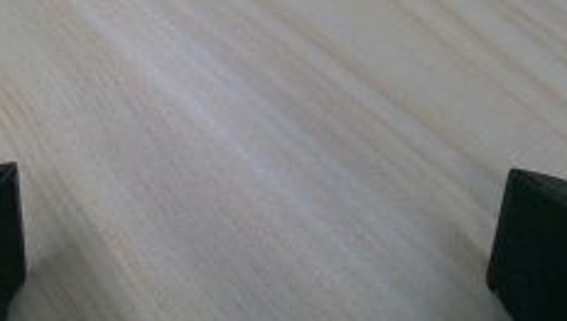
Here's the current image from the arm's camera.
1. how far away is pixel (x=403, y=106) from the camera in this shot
Roughly 12.3 cm.
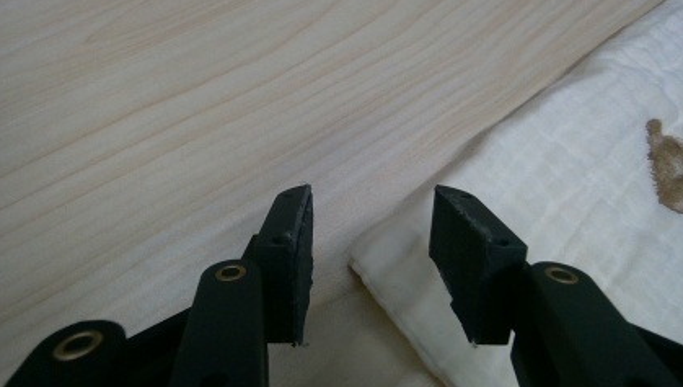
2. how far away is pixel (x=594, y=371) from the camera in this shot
Roughly 4.7 cm.
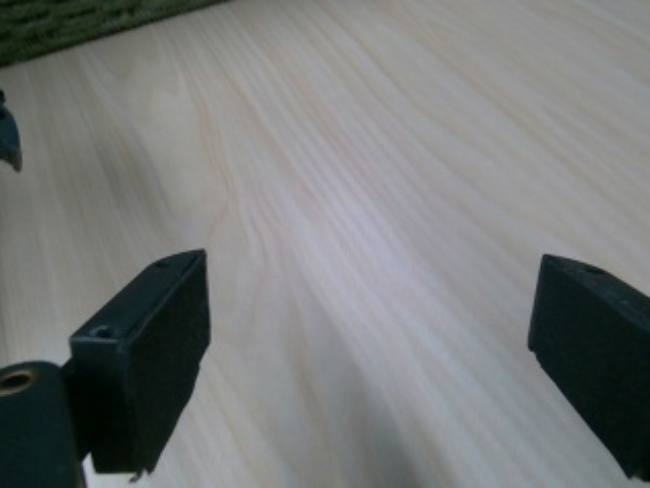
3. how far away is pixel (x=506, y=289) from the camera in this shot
Roughly 17.4 cm.
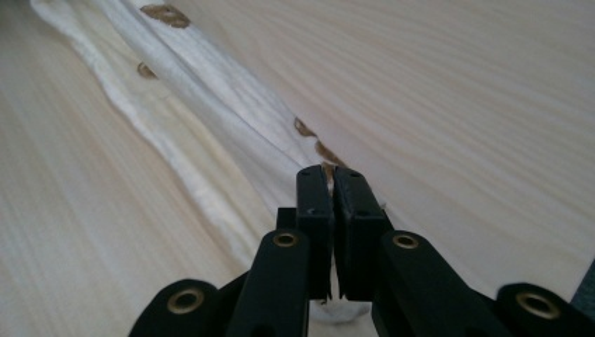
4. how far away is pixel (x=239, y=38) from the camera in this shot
Roughly 23.0 cm.
